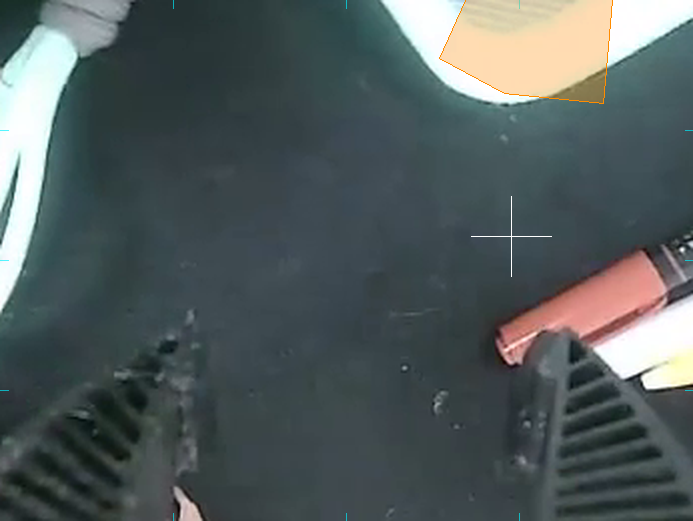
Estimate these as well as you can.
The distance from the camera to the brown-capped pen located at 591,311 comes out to 8.9 inches.
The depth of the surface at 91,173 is 8.3 inches.
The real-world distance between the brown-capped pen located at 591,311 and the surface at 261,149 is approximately 3.5 inches.
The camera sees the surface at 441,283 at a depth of 9.0 inches.
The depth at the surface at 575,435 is 4.2 inches.
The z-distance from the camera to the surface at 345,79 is 8.1 inches.
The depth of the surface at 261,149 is 8.3 inches.
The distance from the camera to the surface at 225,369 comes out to 9.3 inches.
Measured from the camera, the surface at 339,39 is 8.0 inches away.
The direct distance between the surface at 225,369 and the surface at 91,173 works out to 2.4 inches.
